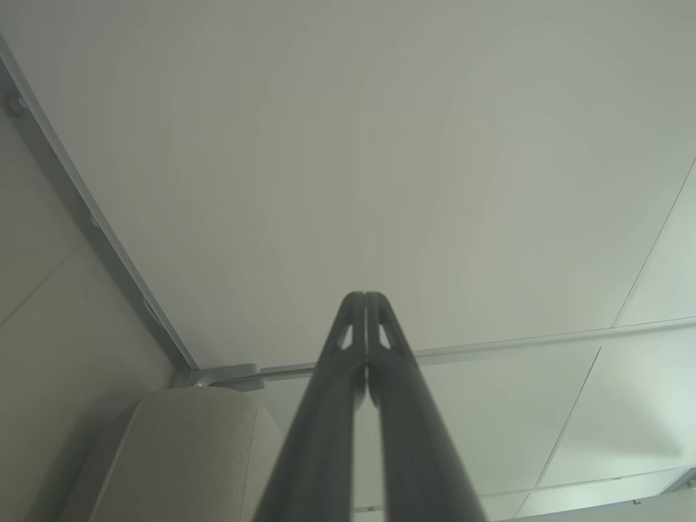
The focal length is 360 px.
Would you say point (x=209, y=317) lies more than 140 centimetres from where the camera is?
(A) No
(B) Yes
A
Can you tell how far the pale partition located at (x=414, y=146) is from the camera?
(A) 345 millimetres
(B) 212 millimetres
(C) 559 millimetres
C
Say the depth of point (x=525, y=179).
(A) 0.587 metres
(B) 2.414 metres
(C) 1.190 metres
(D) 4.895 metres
A
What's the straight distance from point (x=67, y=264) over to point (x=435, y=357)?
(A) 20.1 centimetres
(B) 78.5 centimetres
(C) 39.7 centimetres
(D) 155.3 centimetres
B
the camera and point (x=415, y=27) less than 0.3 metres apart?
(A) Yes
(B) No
B
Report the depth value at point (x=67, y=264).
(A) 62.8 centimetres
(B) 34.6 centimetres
A
